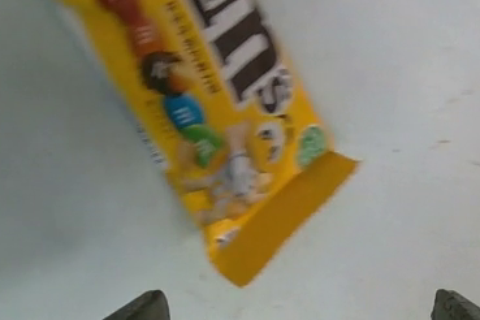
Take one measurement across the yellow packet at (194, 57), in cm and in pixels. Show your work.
Real size ≈ 4.7 cm
Endpoints: (127, 101), (262, 15)
Size in pixels = √((262 - 127)² + (101 - 15)²) = 160 px
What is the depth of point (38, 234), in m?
0.155
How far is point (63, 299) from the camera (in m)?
0.160
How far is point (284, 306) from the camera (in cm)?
20.6
